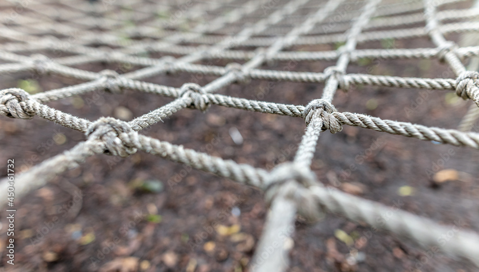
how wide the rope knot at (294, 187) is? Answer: 1.6 inches wide.
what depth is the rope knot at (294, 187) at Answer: About 9.1 inches.
